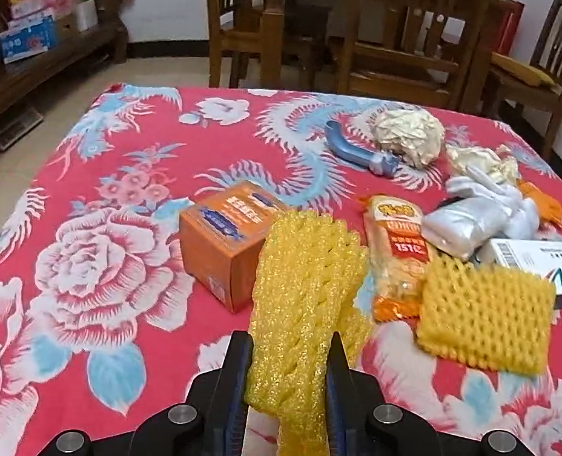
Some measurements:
- Looking at this photo, would you say the spot at column 347, row 109 is nearer to the camera than the orange box near column 225, row 244?
= no
- Looking at this photo, would you say the blue handle near column 358, row 153 is nearer to the camera than the red floral tablecloth near column 104, row 268?
= no
- Looking at this photo, would you say the silver bag near column 461, row 226 is nearer to the camera than the spot at column 175, row 57?
= yes
